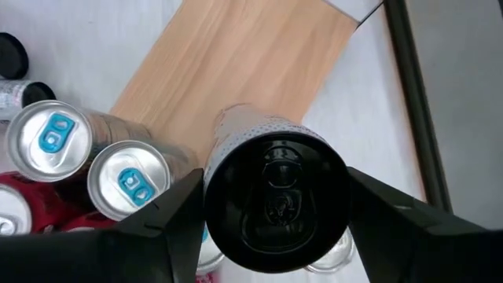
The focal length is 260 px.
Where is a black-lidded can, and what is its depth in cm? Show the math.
Position in the image: (278, 191)
Endpoints: (204, 177), (349, 210)
Size in pixels = √((349 − 204)² + (210 − 177)²) = 149 px
Real size ≈ 5.5 cm
Depth = focal length × real size ÷ size in pixels = 260 × 5.5 ÷ 149 = 9.6 cm
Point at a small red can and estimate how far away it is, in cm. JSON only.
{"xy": [93, 220], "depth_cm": 18.1}
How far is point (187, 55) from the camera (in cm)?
29.9
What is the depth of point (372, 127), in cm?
36.2
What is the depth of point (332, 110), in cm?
35.9
